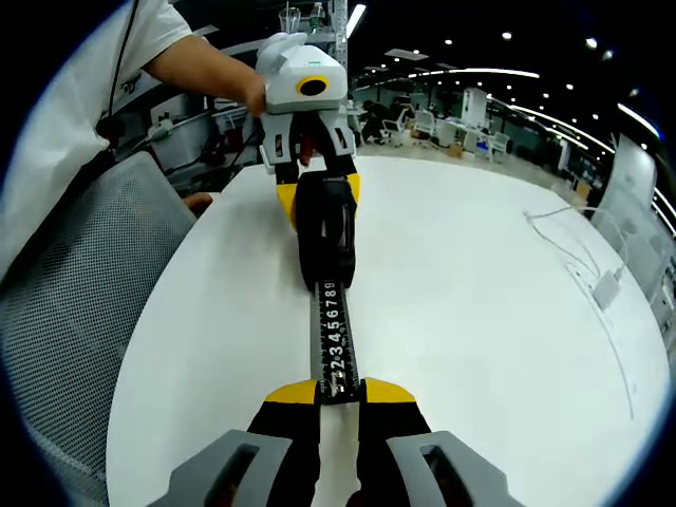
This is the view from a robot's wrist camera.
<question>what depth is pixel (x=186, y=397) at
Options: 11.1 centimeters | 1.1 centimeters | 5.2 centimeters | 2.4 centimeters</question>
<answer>11.1 centimeters</answer>
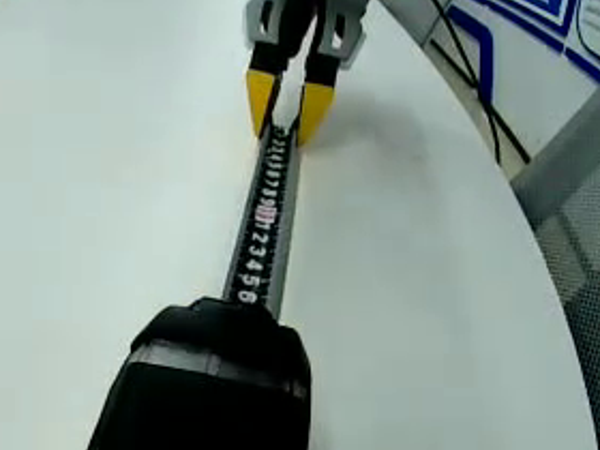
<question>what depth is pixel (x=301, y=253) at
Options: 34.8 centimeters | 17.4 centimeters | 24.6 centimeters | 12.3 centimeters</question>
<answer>24.6 centimeters</answer>
